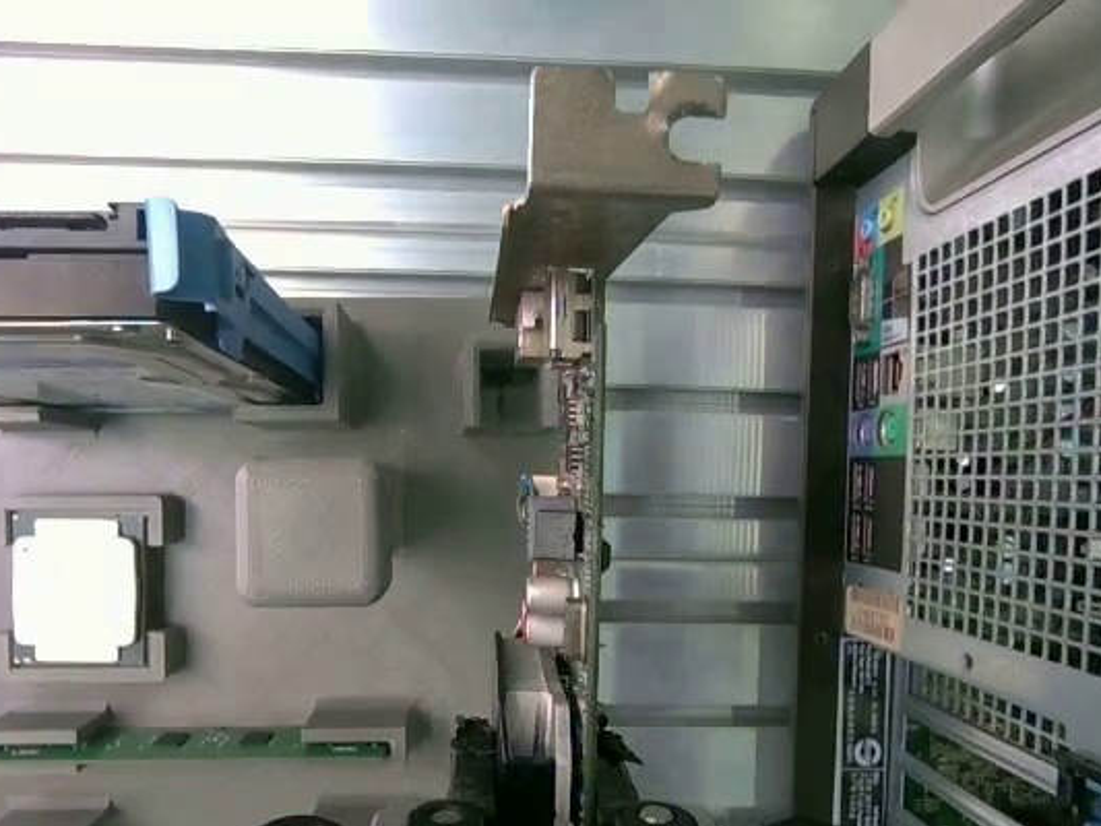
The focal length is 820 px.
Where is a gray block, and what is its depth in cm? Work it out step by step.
Location: (308, 515)
Opposite edges: (238, 532), (393, 532)
Size in pixels = 393 − 238 = 155 px
True size ≈ 3.0 cm
Depth = focal length × true size ÷ size in pixels = 820 × 3.0 ÷ 155 = 15.9 cm
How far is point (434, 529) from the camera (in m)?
0.298
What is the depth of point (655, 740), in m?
0.309
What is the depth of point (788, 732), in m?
0.310
